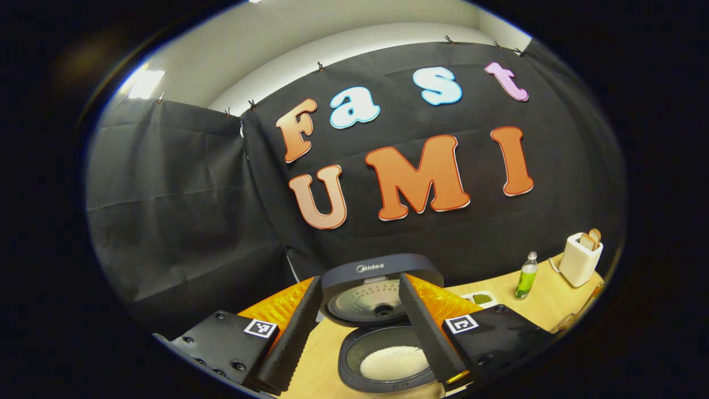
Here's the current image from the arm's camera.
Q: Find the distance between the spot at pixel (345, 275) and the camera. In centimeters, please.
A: about 23.0 centimeters
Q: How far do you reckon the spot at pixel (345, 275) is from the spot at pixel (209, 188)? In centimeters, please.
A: about 85.0 centimeters
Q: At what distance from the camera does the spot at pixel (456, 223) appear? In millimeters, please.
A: about 611 millimeters
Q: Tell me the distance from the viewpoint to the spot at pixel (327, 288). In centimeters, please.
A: about 23.3 centimeters
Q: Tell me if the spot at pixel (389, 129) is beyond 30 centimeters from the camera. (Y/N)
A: Y
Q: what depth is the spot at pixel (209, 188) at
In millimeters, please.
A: about 676 millimeters
